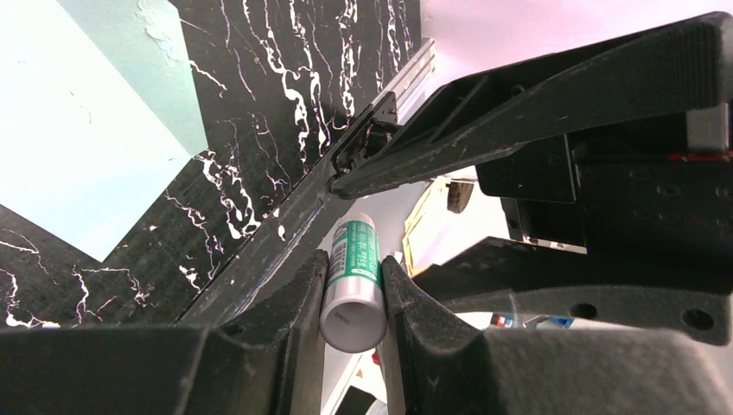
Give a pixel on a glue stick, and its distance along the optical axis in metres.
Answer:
(352, 290), 0.110 metres

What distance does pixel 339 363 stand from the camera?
30.91 inches

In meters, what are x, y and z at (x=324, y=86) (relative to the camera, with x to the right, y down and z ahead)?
(-0.045, -0.159, 0.479)

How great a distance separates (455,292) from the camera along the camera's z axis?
154 mm

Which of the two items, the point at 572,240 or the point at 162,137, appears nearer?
the point at 572,240

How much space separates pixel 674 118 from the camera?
0.122 meters

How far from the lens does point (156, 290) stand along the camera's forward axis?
336mm

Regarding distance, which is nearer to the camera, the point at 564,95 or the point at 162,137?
the point at 564,95

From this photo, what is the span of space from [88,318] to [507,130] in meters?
0.327

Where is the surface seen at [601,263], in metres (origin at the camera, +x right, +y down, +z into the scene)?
(0.093, 0.020, 0.142)

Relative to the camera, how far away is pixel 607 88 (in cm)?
10.8

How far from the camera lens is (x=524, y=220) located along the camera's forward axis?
0.188 metres

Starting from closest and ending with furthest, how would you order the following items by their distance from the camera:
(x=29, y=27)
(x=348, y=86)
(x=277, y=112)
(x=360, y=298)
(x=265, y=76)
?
(x=360, y=298) < (x=29, y=27) < (x=265, y=76) < (x=277, y=112) < (x=348, y=86)

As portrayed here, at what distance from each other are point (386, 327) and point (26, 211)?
10.08 inches

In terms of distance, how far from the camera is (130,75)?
0.871ft

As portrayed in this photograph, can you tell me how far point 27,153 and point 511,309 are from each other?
0.935 ft

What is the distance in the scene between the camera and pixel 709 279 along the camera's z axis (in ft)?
0.398

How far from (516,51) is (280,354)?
766 millimetres
